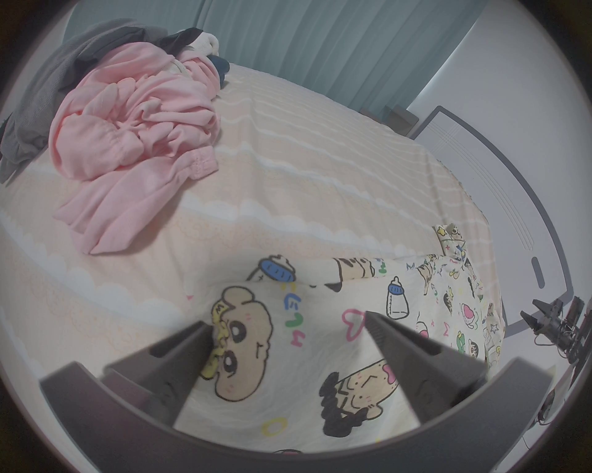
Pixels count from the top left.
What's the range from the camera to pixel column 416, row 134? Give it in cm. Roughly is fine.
It's 93cm away.
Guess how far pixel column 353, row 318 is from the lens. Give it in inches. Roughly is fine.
The depth is 4in.
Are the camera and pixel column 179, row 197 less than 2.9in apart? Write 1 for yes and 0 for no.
0
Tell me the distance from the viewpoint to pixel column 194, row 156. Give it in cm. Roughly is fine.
It's roughly 10cm from the lens.
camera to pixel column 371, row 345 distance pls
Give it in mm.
Depth: 93mm.
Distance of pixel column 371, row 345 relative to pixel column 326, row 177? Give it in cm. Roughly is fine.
Approximately 17cm.
